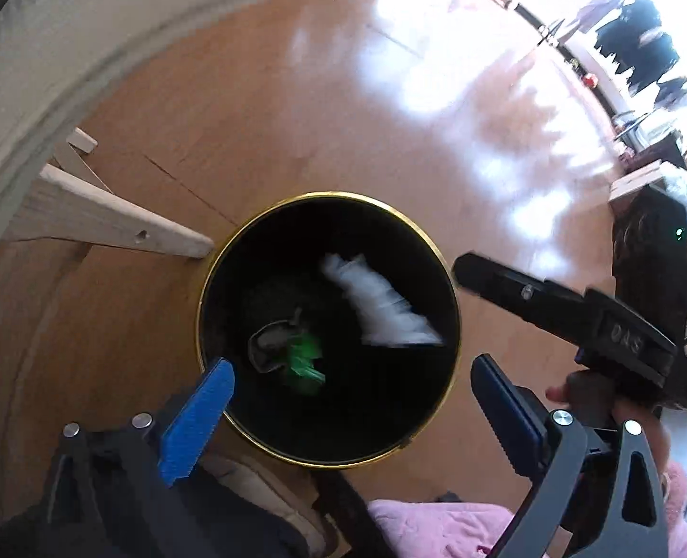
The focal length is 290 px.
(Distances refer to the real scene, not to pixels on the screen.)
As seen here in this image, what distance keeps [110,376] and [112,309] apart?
127 mm

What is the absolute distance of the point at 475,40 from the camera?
2.436 feet

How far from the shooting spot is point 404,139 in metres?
0.562

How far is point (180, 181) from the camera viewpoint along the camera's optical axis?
445 millimetres

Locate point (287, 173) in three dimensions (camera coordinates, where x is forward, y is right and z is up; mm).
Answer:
(494, -100, 188)

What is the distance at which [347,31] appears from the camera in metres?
0.593

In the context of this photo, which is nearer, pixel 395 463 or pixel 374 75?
pixel 395 463

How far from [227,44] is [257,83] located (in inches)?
7.16

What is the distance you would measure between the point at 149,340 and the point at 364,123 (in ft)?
1.948

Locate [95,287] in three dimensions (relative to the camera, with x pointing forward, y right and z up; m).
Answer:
(0.414, -0.474, -0.017)

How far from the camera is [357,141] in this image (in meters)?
0.535

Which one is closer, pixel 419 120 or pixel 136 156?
pixel 136 156

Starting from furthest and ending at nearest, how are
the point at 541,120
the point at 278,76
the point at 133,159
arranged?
the point at 541,120
the point at 278,76
the point at 133,159

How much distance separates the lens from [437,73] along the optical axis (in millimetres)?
635

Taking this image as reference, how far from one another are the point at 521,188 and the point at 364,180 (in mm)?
434

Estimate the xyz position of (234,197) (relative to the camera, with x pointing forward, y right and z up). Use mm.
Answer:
(468, -188, 139)

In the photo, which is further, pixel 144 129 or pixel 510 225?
pixel 510 225

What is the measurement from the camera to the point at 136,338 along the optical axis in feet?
1.415

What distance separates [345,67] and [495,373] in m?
0.716

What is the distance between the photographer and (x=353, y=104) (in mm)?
549

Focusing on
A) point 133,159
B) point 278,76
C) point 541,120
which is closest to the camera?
point 133,159

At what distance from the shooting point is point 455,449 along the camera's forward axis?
0.514 m

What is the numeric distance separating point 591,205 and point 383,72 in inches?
32.65
